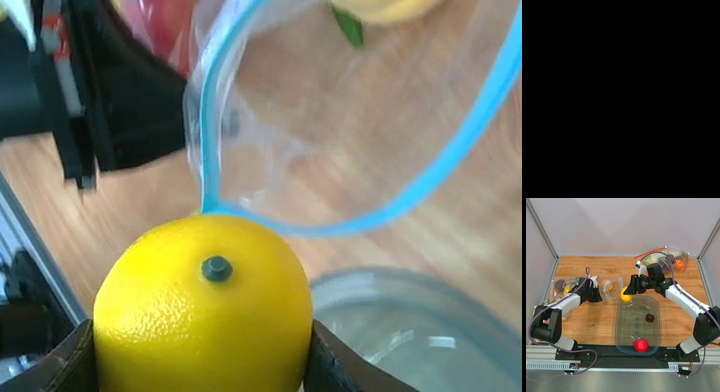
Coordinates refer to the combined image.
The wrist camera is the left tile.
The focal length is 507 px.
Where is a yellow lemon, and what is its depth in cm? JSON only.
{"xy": [202, 335], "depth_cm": 11.4}
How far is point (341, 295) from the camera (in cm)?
31.9
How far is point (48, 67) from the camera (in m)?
0.22
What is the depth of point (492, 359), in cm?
26.0
